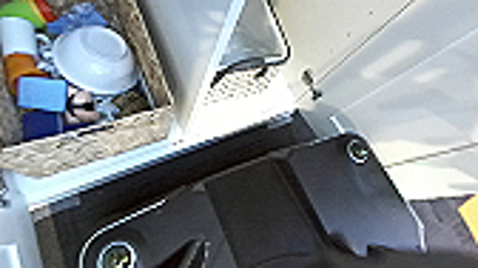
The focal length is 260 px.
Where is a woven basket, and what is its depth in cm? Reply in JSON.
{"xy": [41, 158], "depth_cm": 46.7}
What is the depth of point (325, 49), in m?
0.669
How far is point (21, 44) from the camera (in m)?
0.554
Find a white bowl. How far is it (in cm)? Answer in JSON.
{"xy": [92, 61], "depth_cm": 54.0}
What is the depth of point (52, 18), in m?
0.612
